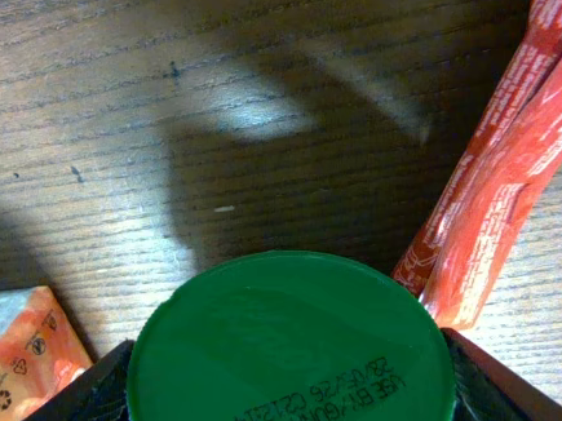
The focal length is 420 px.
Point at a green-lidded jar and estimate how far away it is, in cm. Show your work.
Location: (291, 362)
Edge pixels: (133, 352), (447, 352)
Size in pixels = 447 - 133 = 314 px
True size: about 5.9 cm
Depth = focal length * true size / size in pixels = 420 * 5.9 / 314 = 7.9 cm
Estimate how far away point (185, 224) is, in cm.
11.3
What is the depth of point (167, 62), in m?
0.091
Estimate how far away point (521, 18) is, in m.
0.082
